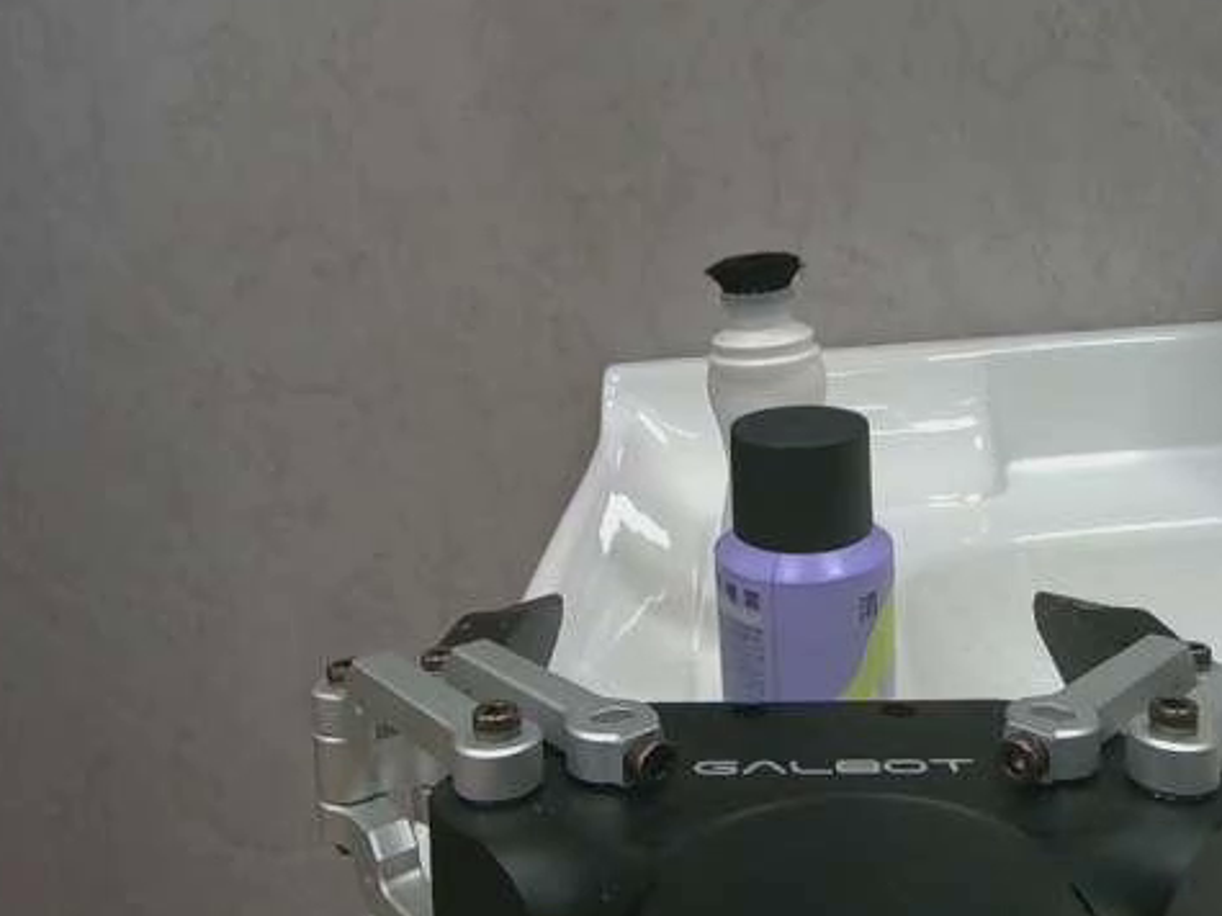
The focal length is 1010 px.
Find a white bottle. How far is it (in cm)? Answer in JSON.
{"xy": [760, 364], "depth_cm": 34.6}
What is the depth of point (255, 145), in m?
0.557
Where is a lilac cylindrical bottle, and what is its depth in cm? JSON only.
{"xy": [803, 557], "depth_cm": 23.2}
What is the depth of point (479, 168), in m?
0.560
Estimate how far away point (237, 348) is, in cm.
58.2
